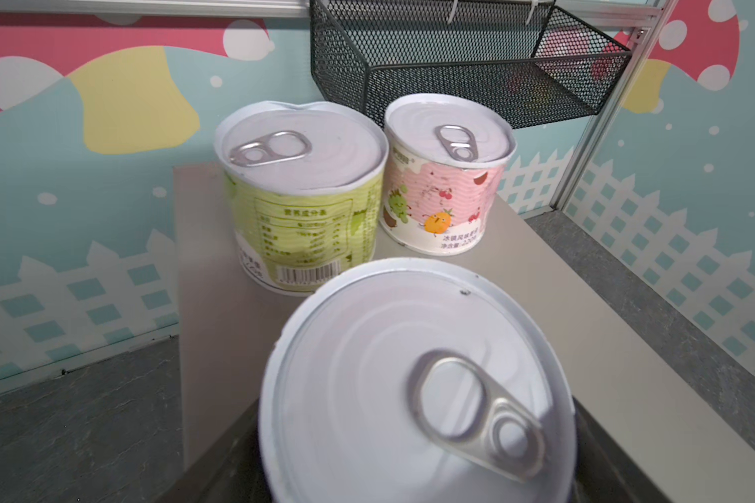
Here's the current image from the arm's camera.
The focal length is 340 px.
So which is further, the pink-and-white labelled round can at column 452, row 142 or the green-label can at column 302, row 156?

The pink-and-white labelled round can is further away.

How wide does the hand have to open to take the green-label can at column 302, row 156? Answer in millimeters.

Maybe 64 mm.

